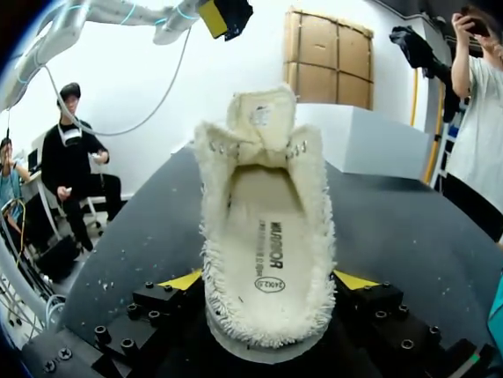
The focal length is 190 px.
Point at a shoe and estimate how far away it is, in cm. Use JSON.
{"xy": [267, 224], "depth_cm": 14.5}
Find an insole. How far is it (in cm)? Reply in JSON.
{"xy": [266, 244], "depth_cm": 13.0}
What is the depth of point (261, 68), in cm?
116.4
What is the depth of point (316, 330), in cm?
7.2
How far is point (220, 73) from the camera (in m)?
1.141
